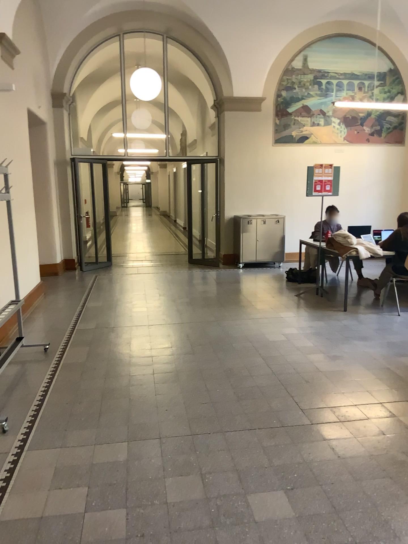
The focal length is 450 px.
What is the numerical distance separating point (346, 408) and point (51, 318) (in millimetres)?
3260

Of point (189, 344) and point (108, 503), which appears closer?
point (108, 503)

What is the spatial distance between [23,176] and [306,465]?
336 centimetres

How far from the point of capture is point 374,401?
3232 mm

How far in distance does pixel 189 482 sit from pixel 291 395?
123 cm

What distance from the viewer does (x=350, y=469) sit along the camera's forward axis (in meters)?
2.47

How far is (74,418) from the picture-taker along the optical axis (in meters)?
3.04

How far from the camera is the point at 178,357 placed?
13.6 ft

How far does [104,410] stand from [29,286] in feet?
6.30

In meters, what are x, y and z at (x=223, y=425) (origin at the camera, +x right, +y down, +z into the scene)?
(0.13, 1.04, 2.96)

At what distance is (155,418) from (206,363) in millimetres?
1027

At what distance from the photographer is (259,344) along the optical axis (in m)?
4.44

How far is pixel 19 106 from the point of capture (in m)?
4.05

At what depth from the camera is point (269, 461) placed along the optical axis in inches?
101

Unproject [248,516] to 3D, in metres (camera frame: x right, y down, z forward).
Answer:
(0.22, 1.19, 2.14)

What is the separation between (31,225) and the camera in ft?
14.3

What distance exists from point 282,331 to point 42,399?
2529 mm

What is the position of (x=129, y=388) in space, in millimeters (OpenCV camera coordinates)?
(-569, 952, 3492)

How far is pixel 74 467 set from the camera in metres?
2.51
